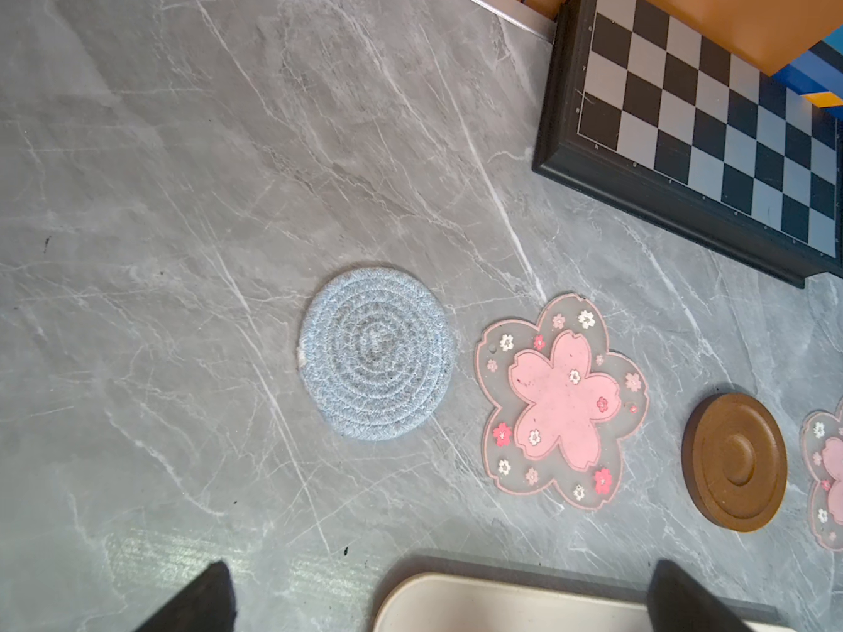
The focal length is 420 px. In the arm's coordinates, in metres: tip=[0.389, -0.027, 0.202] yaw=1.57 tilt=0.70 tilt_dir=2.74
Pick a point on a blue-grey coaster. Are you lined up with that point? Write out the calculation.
Blue-grey coaster: at (376, 341)
Spot straight below the gripper: (345, 481)
Error right in the picture ≈ 0.016 m
Error up in the picture ≈ 0.085 m
Picture right, in the arm's axes = (cos(yaw), sin(yaw)) = (cos(1.57), sin(1.57)) = (0.001, 1.000)
Picture up, in the arm's axes = (-sin(yaw), cos(yaw)) = (-1.000, 0.001)
Move = error right * picture right + error up * picture up = 0.016 * (0.001, 1.000) + 0.085 * (-1.000, 0.001) = (-0.085, 0.016) m
New position = tip + move = (0.389, -0.027) + (-0.085, 0.016) = (0.304, -0.011) m
Length of the move = sqrt((-0.085)^2 + 0.016^2) = 0.086 m
Lined up (within 0.02 m)? 0.086 >= 0.02, so no
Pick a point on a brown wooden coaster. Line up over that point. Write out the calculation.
Brown wooden coaster: at (736, 461)
Spot straight below the gripper: (345, 481)
Error right in the picture ≈ 0.331 m
Error up in the picture ≈ 0.000 m
Picture right, in the arm's axes = (cos(yaw), sin(yaw)) = (cos(1.57), sin(1.57)) = (0.001, 1.000)
Picture up, in the arm's axes = (-sin(yaw), cos(yaw)) = (-1.000, 0.001)
Move = error right * picture right + error up * picture up = 0.331 * (0.001, 1.000) + 0.000 * (-1.000, 0.001) = (0.000, 0.331) m
New position = tip + move = (0.389, -0.027) + (0.000, 0.331) = (0.389, 0.304) m
Length of the move = sqrt(0.000^2 + 0.331^2) = 0.331 m
Lined up already (within 0.02 m)? 0.331 >= 0.02, so no
